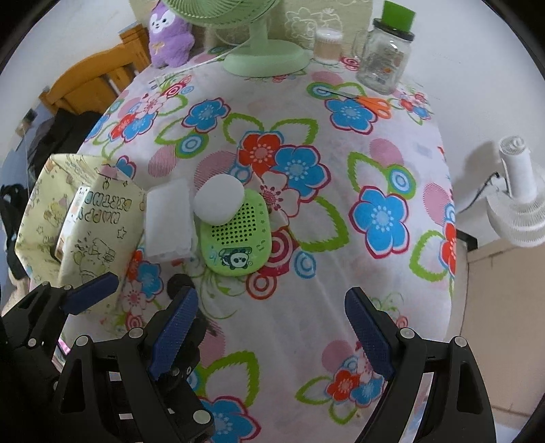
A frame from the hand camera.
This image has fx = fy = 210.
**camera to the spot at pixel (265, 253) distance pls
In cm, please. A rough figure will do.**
20 cm.

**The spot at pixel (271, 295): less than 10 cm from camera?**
No.

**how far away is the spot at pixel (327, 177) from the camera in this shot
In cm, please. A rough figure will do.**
23 cm.

